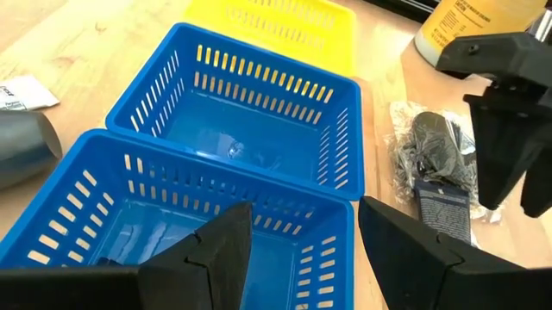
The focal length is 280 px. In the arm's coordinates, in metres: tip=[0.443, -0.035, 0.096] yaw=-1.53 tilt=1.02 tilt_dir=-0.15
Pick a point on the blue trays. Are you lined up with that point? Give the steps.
Blue trays: at (249, 147)
Where the gripper would land if lowered vertically: (252, 268)
Gap right in the image ~ -0.009 m
Gap up in the image ~ 0.096 m
Image right, in the arm's axes = (cos(yaw), sin(yaw)) = (cos(-1.53), sin(-1.53)) = (0.041, -0.999)
Image up, in the arm's axes = (-sin(yaw), cos(yaw)) = (0.999, 0.041)
Move = gap right * image right + gap up * image up = -0.009 * (0.041, -0.999) + 0.096 * (0.999, 0.041) = (0.096, 0.013) m
Target = tip + move = (0.443, -0.035) + (0.096, 0.013) = (0.539, -0.022) m
Length of the move = sqrt(0.096**2 + 0.013**2) = 0.097 m
Lined up (within 0.02 m)? 0.097 >= 0.02, so no
